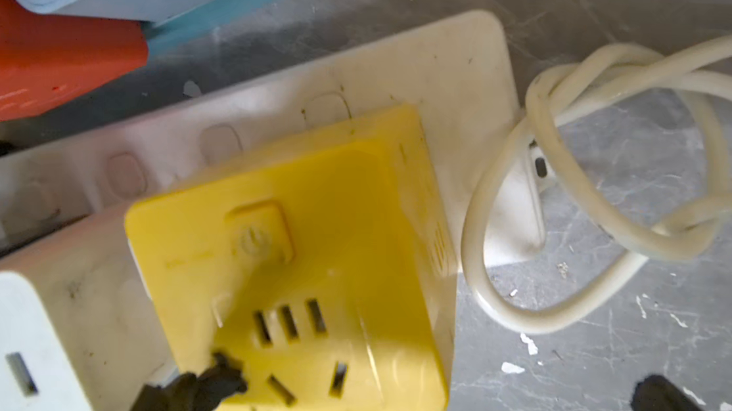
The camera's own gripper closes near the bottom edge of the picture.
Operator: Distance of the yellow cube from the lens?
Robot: 0.092 meters
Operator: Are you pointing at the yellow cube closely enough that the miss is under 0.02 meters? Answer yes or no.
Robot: no
